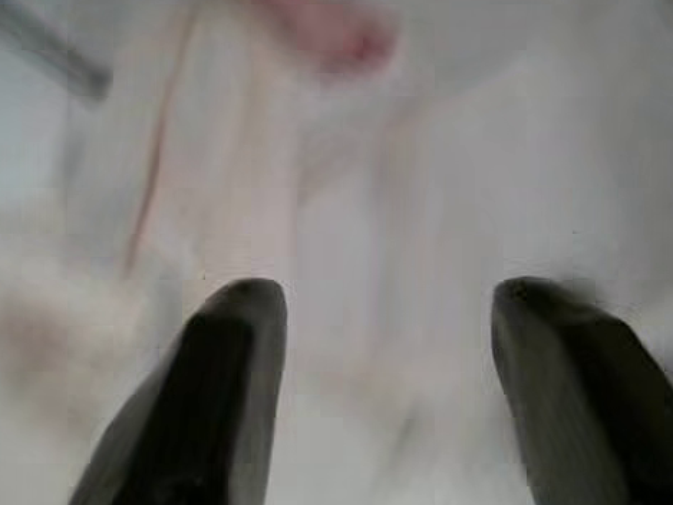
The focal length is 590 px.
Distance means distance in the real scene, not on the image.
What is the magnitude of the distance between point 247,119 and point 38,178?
0.31 metres

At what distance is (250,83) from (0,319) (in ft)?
1.54

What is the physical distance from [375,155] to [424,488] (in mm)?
393

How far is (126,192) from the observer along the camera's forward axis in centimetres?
78.2

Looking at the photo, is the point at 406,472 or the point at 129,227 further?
the point at 129,227

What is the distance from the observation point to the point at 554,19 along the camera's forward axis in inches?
30.29

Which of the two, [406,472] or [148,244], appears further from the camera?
[148,244]

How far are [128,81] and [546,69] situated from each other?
569mm

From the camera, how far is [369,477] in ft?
2.05

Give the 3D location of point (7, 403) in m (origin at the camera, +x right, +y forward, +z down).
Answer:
(-0.446, 0.791, 0.205)

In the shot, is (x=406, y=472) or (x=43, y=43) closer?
(x=406, y=472)

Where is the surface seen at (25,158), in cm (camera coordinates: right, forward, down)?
(-43.9, 82.3, -13.3)

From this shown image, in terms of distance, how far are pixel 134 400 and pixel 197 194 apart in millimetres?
712

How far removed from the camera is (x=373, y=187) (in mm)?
715

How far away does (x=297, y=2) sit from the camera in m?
0.75

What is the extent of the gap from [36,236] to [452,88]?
597 mm

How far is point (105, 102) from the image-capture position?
816mm

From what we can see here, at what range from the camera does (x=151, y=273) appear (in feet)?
2.46

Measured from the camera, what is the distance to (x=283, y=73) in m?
0.78

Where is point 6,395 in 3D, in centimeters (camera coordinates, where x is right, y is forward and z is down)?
(-44.8, 79.2, 19.4)

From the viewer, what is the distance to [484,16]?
77.4 centimetres
